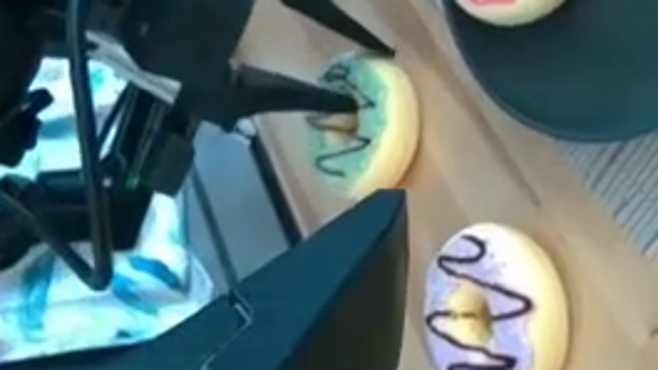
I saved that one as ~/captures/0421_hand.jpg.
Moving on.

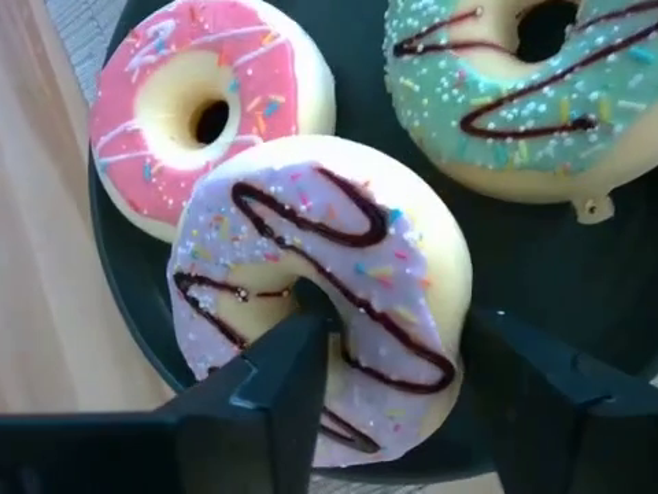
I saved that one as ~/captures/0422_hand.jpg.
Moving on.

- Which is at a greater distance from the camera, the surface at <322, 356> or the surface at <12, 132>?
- The surface at <12, 132>
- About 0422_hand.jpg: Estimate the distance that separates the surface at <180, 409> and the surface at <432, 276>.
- 5.0 cm
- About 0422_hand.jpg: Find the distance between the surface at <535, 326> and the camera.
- 12.2 cm
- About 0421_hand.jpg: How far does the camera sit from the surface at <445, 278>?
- 38.3 cm
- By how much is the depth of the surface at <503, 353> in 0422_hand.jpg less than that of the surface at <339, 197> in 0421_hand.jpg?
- 43.9 cm
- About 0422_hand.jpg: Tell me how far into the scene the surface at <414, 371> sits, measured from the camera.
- 9.0 cm
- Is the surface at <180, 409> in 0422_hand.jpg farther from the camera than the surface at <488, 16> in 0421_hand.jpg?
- No
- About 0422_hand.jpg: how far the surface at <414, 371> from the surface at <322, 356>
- 1.9 cm
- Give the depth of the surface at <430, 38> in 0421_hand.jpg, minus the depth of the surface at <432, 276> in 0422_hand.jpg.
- 34.9 cm
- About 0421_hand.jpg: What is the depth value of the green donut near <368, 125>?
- 44.1 cm
